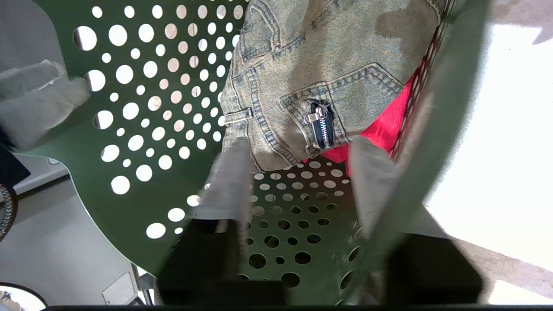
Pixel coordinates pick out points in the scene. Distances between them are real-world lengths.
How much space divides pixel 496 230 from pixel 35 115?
56.8cm

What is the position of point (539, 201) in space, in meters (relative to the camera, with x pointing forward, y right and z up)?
(0.364, 0.346, -0.060)

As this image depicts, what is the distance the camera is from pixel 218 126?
0.425 meters

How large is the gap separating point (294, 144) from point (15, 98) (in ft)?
0.808

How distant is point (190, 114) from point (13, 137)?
186 millimetres

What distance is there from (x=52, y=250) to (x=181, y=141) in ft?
2.605

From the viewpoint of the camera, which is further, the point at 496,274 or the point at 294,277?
the point at 496,274

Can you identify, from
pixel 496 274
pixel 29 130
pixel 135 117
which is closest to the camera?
pixel 29 130

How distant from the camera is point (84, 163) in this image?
0.287 metres

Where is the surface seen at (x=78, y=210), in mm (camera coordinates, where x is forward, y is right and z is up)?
(862, -625, -169)

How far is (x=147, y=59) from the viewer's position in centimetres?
29.6

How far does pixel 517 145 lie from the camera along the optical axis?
35.2 centimetres

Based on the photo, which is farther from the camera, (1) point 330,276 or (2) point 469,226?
(2) point 469,226

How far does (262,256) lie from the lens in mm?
307

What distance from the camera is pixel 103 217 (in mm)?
305

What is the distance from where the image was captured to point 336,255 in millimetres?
305

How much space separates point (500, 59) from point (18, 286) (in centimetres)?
124.9

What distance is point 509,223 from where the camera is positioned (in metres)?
0.393

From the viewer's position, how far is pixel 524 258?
15.78 inches

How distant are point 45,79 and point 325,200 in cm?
32.1

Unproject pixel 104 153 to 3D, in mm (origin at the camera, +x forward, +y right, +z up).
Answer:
(299, -188, 3)

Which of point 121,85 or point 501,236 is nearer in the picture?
point 121,85

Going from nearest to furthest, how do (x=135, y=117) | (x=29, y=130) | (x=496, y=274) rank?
1. (x=29, y=130)
2. (x=135, y=117)
3. (x=496, y=274)
